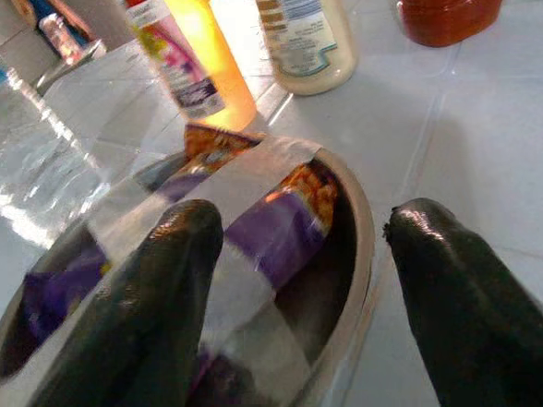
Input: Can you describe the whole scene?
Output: A gripper with two dark fingers is reaching over a round metal container on a pale tiled surface. Shiny purple packets with strips of clear or whitish material across them are in the container. Several bottles or jars stand behind it, including one with bright orange contents and one that is cream-coloured.
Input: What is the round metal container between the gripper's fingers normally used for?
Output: Holding or serving food
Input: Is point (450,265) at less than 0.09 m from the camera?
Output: yep
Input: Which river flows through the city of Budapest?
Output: The Danube flows through Budapest.
